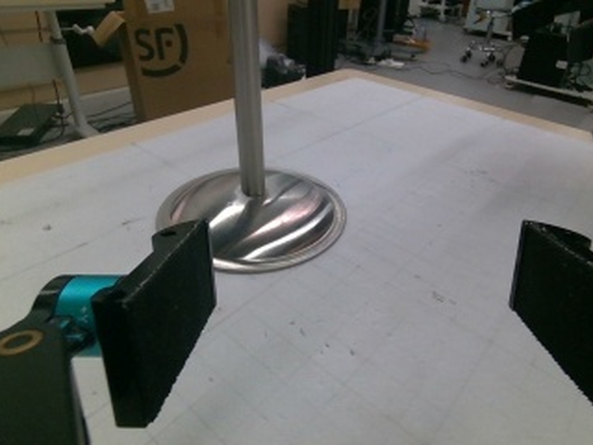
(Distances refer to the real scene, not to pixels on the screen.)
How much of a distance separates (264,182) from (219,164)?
0.100 m

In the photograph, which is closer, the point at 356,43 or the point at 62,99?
the point at 62,99

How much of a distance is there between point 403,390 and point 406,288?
0.080 meters

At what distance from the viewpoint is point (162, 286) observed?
0.078 m

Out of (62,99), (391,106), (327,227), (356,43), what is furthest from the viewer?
(356,43)

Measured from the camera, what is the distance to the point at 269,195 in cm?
33.8

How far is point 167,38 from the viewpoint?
1663 millimetres

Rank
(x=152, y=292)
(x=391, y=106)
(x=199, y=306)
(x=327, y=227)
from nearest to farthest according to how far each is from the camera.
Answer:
(x=152, y=292)
(x=199, y=306)
(x=327, y=227)
(x=391, y=106)

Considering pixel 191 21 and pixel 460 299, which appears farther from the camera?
pixel 191 21

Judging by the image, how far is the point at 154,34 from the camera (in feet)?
5.344

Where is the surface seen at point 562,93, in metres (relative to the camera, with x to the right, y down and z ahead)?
(1.953, -0.946, 2.800)

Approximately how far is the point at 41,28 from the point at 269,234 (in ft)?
6.760

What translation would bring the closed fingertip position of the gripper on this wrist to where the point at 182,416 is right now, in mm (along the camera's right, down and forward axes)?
(-70, 82, 74)

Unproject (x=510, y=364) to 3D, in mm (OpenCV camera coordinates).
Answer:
(119, 79, 214)

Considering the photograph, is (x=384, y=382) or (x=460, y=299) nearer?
(x=384, y=382)

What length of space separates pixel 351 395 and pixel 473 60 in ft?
13.618

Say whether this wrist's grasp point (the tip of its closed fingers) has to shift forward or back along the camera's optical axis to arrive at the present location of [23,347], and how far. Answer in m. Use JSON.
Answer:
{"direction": "back", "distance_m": 0.048}

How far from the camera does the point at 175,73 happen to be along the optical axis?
5.731 feet

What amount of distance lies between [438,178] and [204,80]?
1633 millimetres

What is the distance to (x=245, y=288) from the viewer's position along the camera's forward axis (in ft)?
0.850

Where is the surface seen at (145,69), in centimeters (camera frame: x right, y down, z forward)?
(-61.8, -62.9, 168.5)

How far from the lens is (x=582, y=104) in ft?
9.079

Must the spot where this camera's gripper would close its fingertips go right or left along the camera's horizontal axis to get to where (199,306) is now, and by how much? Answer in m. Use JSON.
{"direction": "left", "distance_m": 0.041}

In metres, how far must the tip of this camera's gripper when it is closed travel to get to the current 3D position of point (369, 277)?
0.168

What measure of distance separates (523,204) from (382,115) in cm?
24.8

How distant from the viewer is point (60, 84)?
2.155 meters

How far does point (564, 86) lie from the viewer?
2.827 meters
